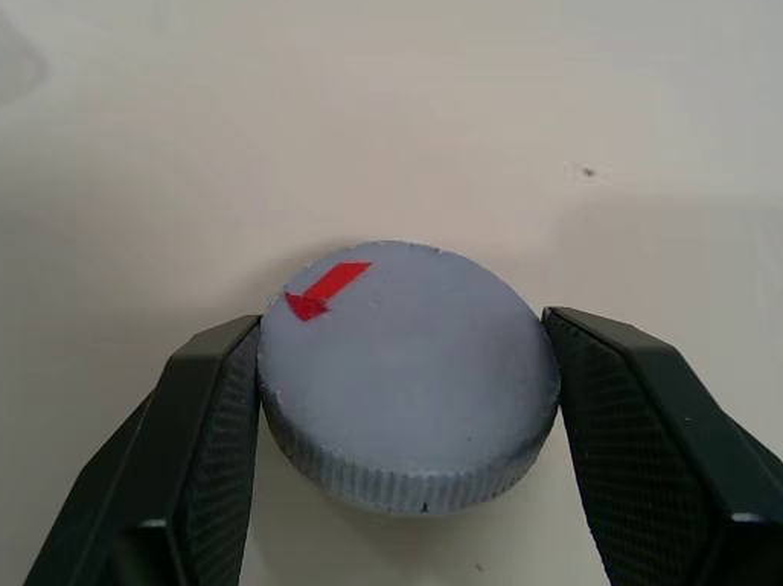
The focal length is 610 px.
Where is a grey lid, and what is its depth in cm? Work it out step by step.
Position in the image: (410, 396)
Endpoints: (260, 372), (558, 382)
Span in pixels = sqrt((558 - 260)^2 + (382 - 372)^2) = 298 px
Real span: about 4.5 cm
Depth = focal length * real span / span in pixels = 610 * 4.5 / 298 = 9.2 cm
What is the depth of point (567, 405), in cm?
9.0
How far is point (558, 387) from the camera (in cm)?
9.2
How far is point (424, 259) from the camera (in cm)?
10.6
